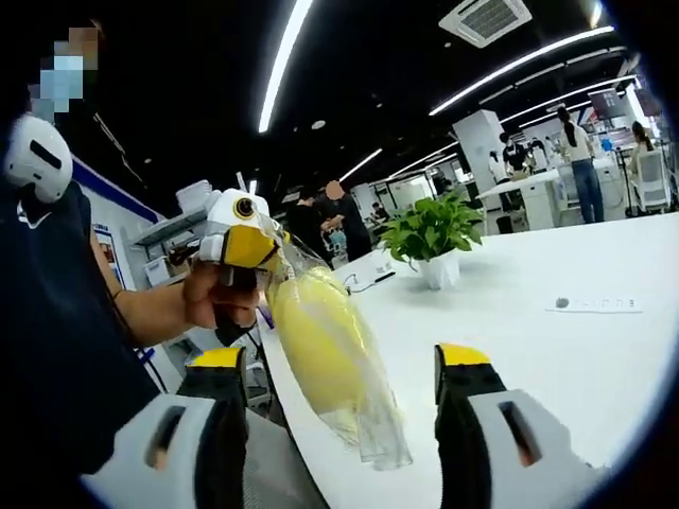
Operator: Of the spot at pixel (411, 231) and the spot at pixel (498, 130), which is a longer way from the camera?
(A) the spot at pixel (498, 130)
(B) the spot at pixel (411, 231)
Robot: (A)
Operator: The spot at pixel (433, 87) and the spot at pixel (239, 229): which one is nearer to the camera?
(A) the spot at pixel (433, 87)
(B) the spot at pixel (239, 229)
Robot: (B)
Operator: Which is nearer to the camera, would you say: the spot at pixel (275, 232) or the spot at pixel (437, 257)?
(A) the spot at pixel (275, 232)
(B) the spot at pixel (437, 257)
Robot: (A)
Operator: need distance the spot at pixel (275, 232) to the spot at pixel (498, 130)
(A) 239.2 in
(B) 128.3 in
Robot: (A)
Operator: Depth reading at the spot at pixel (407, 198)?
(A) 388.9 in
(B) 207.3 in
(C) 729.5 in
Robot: (B)
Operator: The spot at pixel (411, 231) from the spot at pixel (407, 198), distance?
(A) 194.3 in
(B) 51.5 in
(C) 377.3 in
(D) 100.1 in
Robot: (A)
